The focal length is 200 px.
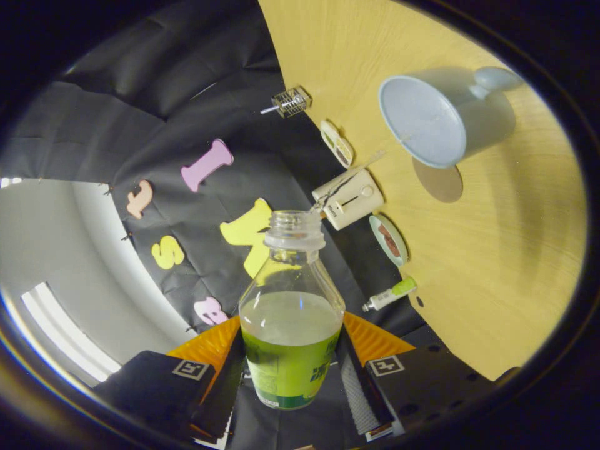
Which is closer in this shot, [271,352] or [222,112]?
[271,352]

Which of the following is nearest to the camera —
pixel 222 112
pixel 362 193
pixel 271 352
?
pixel 271 352

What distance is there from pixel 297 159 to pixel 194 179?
18.65 inches

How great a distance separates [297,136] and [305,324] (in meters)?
0.780

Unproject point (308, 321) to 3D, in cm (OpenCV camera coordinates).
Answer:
(0.5, 5.2, 8.5)

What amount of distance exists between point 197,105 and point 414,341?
5.623 feet

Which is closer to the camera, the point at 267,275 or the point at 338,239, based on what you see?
the point at 267,275

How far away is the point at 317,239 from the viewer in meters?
0.097

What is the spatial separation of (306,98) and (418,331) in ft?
3.955

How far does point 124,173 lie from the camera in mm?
843

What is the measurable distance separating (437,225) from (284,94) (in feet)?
1.793

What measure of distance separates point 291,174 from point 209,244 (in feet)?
1.655

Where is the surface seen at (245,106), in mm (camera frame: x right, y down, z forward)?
(-222, -593, 705)

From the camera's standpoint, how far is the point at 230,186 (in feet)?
2.599

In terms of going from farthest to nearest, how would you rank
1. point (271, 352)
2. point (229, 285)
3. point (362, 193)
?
point (229, 285)
point (362, 193)
point (271, 352)

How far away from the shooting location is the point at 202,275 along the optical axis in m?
0.899

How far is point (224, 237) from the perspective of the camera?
2.731 feet

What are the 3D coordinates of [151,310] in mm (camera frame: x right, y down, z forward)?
(-1129, 760, 1088)

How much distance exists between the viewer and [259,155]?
2.485 feet

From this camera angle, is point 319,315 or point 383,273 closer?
point 319,315

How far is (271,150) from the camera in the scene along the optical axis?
0.748m

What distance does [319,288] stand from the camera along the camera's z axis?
0.309 ft

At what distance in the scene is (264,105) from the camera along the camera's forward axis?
69.7 centimetres
